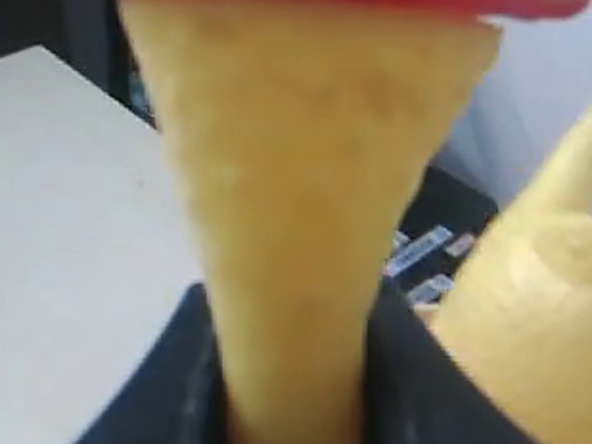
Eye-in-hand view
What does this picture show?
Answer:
A blurry close-up shows a yellow object with red at its top between dark gripper-like fingers, with another yellow shape at the right, a pale flat surface at the left and a dark area with small light-coloured pieces behind.
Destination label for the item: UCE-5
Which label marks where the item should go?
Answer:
UCE-5
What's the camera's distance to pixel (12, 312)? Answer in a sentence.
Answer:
The depth of pixel (12, 312) is 22.8 in.
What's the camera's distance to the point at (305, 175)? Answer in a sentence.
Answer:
From where the picture was taken, the point at (305, 175) is about 3.2 in away.
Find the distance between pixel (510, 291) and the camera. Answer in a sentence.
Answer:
In camera coordinates, pixel (510, 291) has a depth of 11.1 in.
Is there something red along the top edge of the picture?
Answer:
Yes, a red shape runs along part of the top edge.
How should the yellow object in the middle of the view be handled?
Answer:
Hold it with a gentle, steady grip and move it slowly, since its firmness can't be judged from this blurry close-up.
